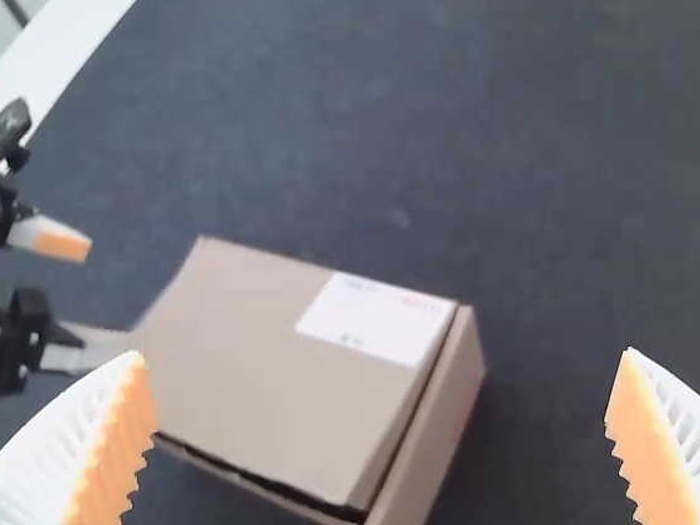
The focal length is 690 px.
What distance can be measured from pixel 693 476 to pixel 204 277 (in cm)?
34.1

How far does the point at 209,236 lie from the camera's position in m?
0.543

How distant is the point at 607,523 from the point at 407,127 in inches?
13.67

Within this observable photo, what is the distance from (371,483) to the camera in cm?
31.4

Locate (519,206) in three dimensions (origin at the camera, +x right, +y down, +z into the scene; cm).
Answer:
(12.1, -4.0, 48.1)

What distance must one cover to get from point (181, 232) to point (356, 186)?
150mm

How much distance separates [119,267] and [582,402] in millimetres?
383

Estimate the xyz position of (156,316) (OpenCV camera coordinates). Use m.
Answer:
(-0.115, 0.032, 0.395)

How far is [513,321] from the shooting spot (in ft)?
1.425

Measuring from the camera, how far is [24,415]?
499 millimetres

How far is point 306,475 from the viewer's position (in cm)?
31.2

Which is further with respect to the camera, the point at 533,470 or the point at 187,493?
the point at 187,493

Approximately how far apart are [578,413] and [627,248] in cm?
12.4

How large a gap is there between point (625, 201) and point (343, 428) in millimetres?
272

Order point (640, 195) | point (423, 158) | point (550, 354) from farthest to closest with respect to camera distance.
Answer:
point (423, 158)
point (640, 195)
point (550, 354)

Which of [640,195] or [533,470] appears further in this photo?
[640,195]

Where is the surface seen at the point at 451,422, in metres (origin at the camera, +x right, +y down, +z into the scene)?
(0.056, 0.090, 0.374)

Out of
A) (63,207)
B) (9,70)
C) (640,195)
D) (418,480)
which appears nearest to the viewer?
(418,480)

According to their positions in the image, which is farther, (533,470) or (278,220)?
(278,220)

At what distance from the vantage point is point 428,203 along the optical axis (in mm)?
503

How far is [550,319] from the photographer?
0.427m

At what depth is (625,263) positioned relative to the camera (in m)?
0.432

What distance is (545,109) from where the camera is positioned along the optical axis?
0.525 metres
